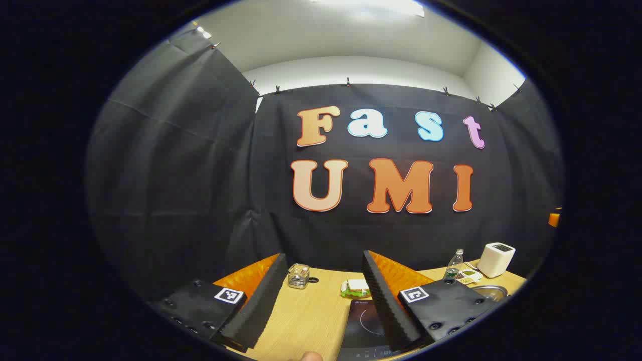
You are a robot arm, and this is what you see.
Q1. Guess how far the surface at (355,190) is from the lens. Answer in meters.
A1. About 0.786 meters.

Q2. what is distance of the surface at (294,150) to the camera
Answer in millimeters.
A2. About 920 millimeters.

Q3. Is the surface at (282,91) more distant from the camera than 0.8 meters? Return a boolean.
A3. True

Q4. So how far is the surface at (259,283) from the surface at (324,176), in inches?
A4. About 30.2 inches.

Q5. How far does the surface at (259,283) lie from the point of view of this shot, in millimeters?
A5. About 85 millimeters.

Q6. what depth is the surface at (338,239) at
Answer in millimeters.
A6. About 773 millimeters.

